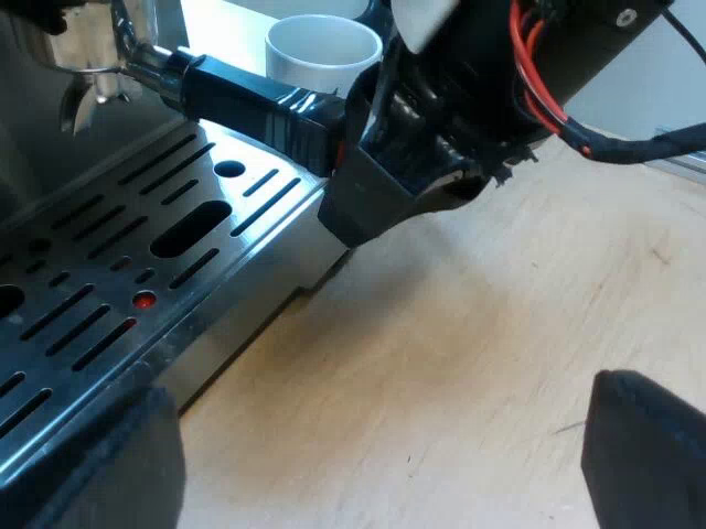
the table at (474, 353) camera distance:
0.396 metres
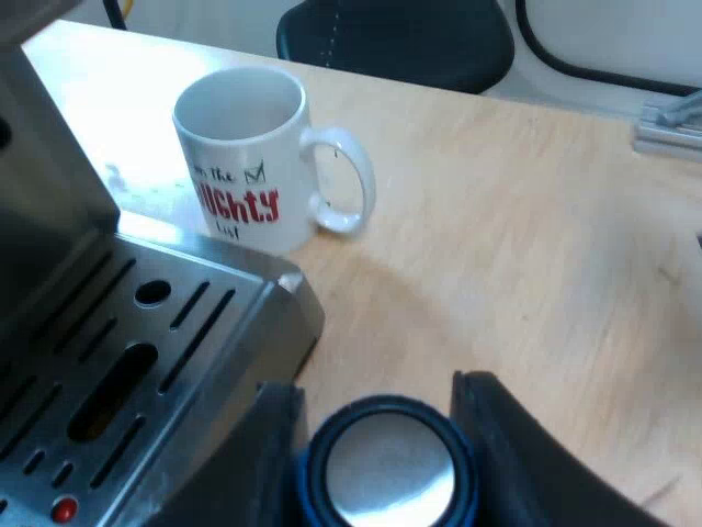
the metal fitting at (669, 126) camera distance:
0.487 metres
